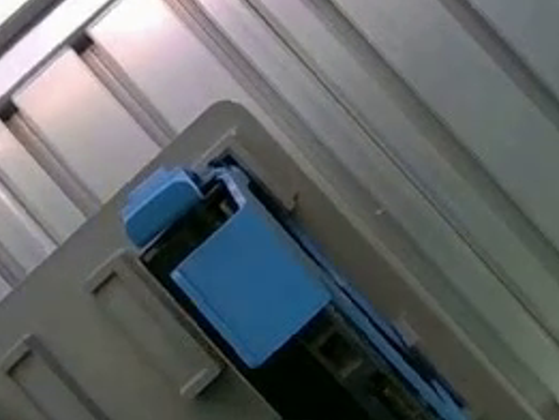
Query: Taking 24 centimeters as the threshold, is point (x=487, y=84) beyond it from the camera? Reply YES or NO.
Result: YES
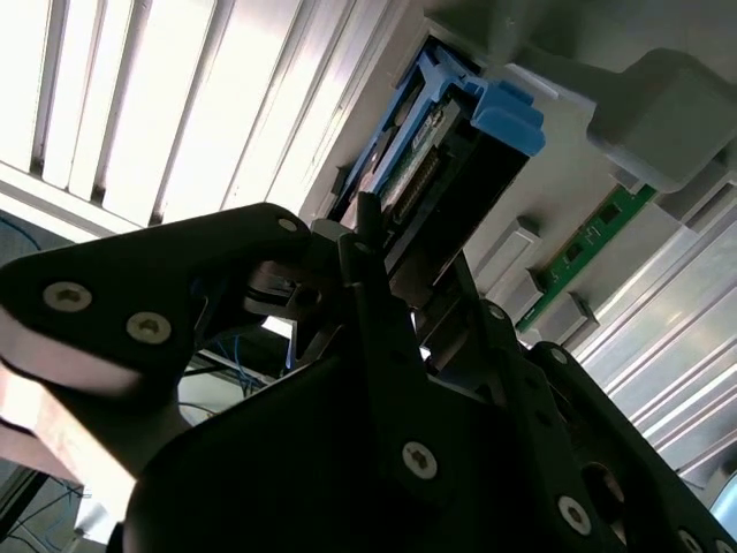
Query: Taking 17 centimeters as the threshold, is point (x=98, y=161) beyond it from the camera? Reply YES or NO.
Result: YES
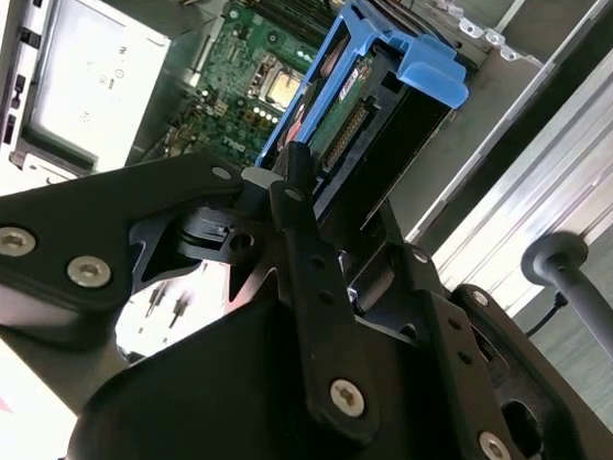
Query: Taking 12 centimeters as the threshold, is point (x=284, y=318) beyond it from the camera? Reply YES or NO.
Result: NO
